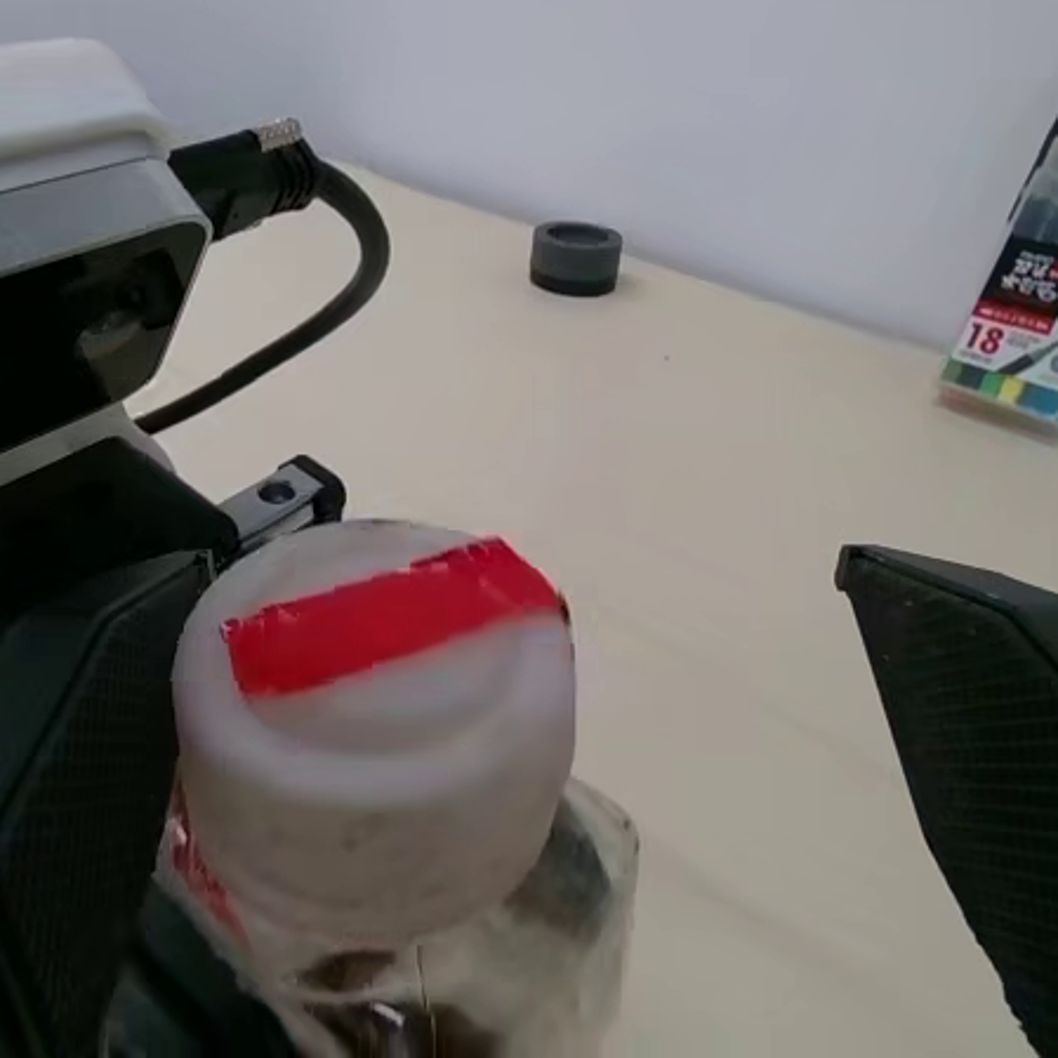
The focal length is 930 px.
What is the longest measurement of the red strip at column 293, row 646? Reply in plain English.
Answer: End to end, the red strip at column 293, row 646 spans about 3.2 centimetres.
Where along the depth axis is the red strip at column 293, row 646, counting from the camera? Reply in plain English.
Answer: From the viewpoint of this photo, the red strip at column 293, row 646 is 8.8 centimetres away.
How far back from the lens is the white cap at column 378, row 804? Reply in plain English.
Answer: The white cap at column 378, row 804 sits 8.3 centimetres from the camera.
